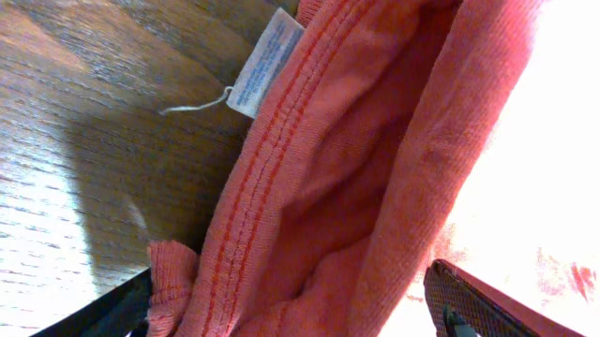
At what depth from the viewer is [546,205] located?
0.15 metres

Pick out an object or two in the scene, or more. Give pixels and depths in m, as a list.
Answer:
- white care label (267, 64): 0.098 m

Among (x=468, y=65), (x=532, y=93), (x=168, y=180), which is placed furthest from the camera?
(x=532, y=93)

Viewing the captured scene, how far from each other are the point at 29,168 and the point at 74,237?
2.3 centimetres

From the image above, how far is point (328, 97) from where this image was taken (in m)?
0.09

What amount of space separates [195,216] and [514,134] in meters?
0.14

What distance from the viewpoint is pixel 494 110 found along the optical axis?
0.07 metres

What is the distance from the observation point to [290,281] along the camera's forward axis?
4.01 inches

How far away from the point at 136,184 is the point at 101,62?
0.04 metres

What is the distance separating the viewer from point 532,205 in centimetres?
15.1

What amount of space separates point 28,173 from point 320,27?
92 mm

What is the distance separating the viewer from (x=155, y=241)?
99 millimetres

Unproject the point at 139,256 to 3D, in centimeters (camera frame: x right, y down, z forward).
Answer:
(-5.3, 2.8, 9.9)

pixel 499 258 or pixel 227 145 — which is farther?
pixel 499 258

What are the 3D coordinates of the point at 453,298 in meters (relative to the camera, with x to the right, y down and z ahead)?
(0.040, 0.034, 0.080)

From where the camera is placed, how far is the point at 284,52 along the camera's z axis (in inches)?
3.87

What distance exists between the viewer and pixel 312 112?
0.299 ft

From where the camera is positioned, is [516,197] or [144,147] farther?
[516,197]
